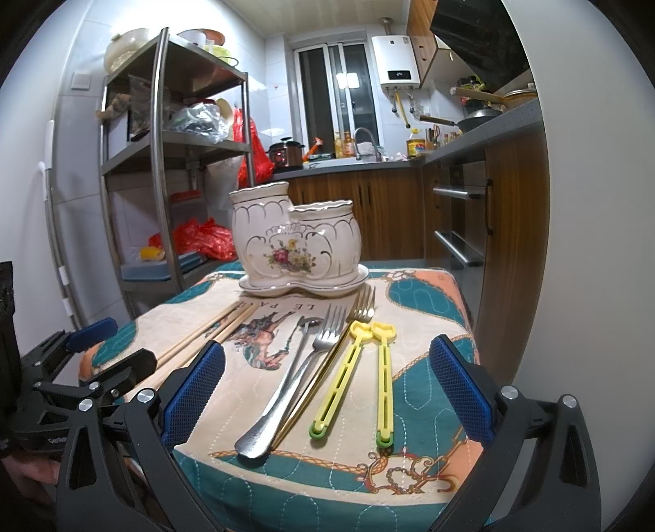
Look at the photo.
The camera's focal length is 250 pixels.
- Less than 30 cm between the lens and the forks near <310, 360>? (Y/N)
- Y
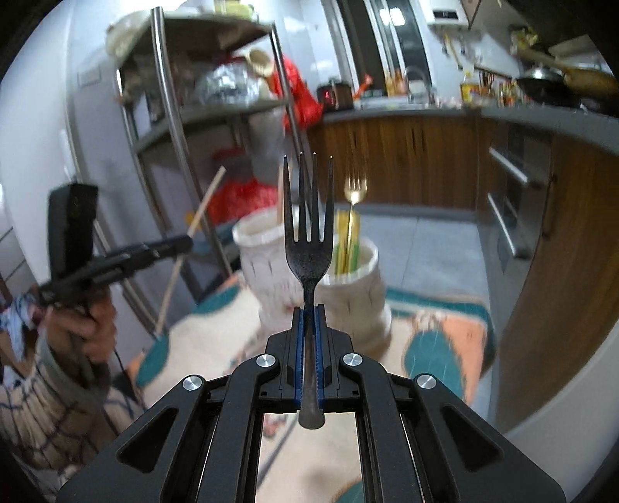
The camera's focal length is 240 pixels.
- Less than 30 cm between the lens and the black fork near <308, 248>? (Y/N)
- Y
